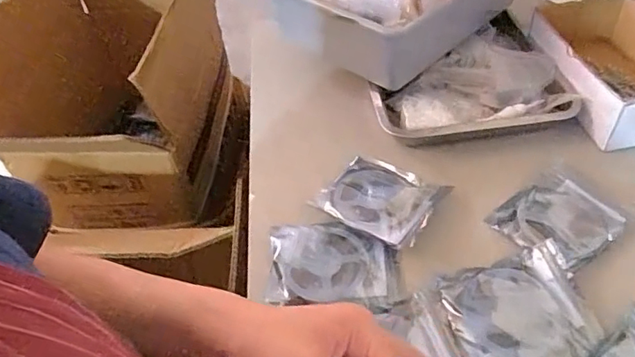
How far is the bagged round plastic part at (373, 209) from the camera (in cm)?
64.5
